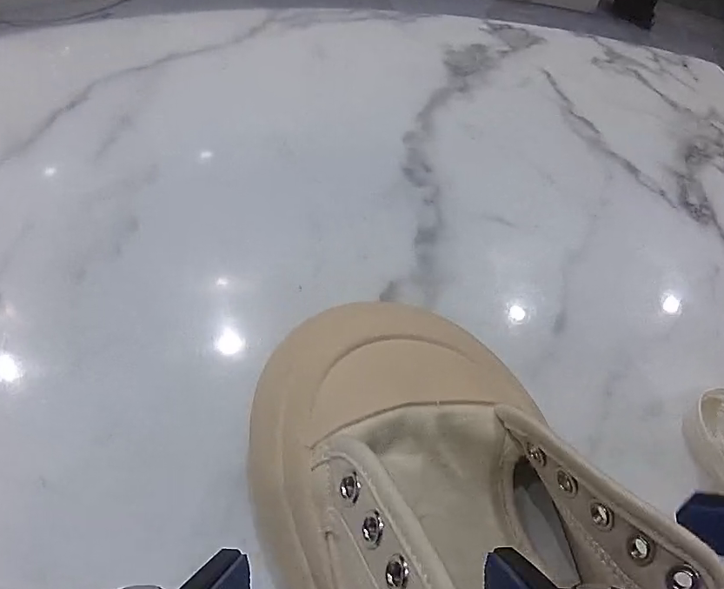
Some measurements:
Checking the point at (5, 510) against the point at (575, 195), the one with less depth is the point at (5, 510).
Checking the point at (679, 307) against the point at (195, 9), the one with less depth is the point at (679, 307).
Checking the point at (127, 574) against the point at (228, 157), the one with less depth is the point at (127, 574).
